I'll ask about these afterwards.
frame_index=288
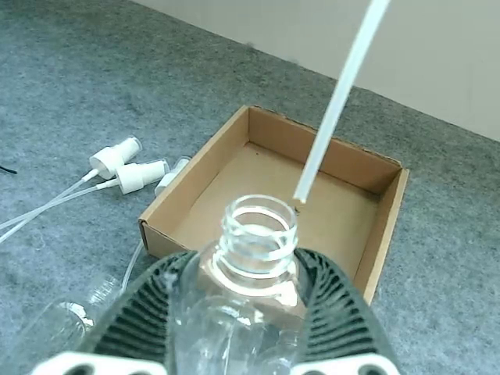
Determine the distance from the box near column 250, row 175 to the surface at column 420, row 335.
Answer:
17.9 cm
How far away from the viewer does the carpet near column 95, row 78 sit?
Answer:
38.6 cm
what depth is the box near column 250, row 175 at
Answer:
31.7 cm
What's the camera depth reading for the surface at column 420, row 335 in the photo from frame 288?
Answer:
24.3 cm
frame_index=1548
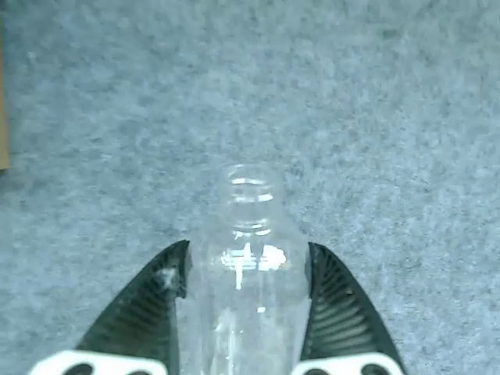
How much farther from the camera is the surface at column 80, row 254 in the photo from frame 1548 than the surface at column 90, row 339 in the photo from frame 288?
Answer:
12.2 cm
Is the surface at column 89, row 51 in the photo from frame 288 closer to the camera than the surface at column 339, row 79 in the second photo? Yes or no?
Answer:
no
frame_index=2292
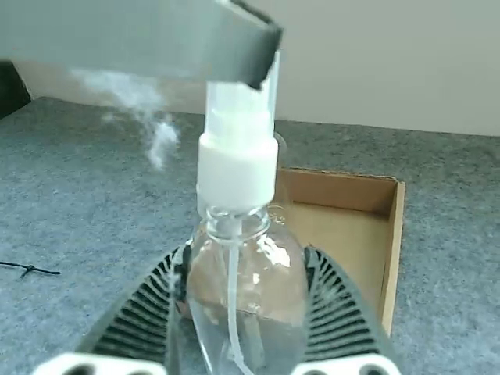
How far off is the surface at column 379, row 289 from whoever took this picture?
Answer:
27.1 cm
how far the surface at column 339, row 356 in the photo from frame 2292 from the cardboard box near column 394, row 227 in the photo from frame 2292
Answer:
20.4 cm
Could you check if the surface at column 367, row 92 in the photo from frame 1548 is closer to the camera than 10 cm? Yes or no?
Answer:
no
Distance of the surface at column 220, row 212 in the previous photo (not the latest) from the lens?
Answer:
20.4 cm
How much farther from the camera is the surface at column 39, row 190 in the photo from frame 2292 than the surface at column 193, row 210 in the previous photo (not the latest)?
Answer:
23.9 cm
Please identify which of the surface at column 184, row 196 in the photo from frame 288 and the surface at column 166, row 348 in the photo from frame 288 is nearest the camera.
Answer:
the surface at column 166, row 348 in the photo from frame 288
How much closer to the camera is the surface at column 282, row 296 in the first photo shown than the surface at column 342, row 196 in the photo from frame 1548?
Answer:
11.1 cm
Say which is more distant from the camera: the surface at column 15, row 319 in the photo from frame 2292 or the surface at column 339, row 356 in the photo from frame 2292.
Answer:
the surface at column 15, row 319 in the photo from frame 2292
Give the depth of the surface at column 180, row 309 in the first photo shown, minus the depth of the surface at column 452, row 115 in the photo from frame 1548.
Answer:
-11.9 cm
